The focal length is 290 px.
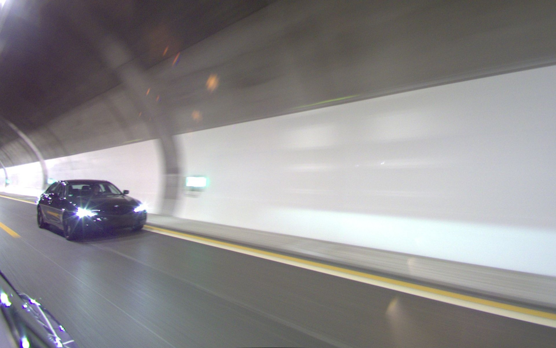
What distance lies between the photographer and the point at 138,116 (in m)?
11.7

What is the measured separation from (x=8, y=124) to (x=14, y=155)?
906 centimetres

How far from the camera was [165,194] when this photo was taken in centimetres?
1151

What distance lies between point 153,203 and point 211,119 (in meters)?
5.05

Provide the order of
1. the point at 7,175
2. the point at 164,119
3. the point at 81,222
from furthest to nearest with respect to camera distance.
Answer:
the point at 7,175 → the point at 164,119 → the point at 81,222

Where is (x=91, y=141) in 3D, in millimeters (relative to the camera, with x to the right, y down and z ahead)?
(-10075, -1695, 15977)

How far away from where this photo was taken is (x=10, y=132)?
2449 centimetres

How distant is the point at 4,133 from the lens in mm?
25668

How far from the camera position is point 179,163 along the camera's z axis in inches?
433

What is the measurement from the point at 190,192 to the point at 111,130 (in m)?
6.42

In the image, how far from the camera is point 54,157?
70.6ft

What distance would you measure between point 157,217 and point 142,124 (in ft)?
12.3

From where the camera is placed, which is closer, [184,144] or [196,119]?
[196,119]

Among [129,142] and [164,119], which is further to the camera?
[129,142]

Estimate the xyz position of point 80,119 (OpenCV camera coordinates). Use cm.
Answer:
(-1012, -270, 1513)

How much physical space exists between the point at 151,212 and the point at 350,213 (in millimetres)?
8828

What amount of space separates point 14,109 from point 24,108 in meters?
1.69

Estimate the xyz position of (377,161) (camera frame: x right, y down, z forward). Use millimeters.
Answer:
(2175, -231, 6042)

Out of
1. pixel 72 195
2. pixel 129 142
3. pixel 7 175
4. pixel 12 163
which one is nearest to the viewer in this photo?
pixel 72 195

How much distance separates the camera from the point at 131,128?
41.1 feet

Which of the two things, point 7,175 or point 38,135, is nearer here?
point 38,135

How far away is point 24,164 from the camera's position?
2880 cm

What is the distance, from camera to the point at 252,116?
8066 millimetres
